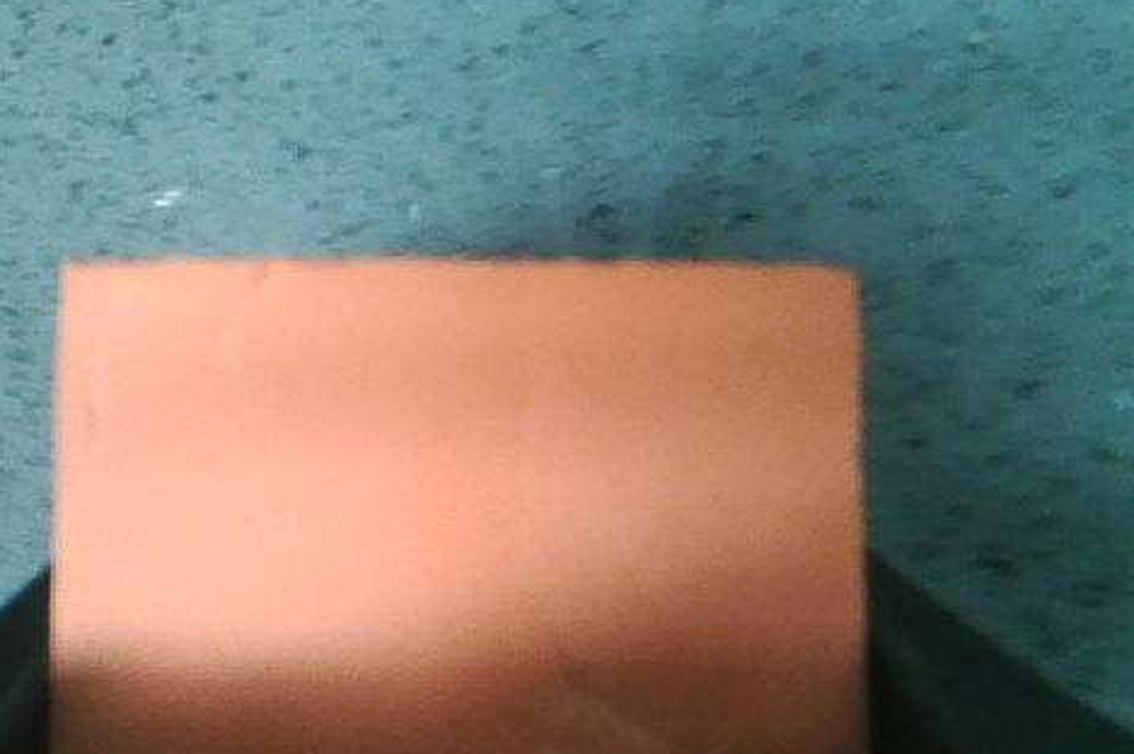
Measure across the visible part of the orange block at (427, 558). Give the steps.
Real span ≈ 5.7 cm
Endpoints: (54, 558), (861, 558)
Apparent span = 861 − 54 = 807 px
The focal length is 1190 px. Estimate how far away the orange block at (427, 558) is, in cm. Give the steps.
Distance = focal length × real span ÷ apparent span = 1190 × 5.7 ÷ 807 = 8.4 cm
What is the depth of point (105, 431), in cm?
8.7
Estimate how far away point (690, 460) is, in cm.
8.7
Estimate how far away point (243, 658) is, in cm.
8.4
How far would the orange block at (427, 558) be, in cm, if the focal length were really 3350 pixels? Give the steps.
Distance = focal length × real span ÷ apparent span = 3350 × 5.7 ÷ 807 = 23.7 cm
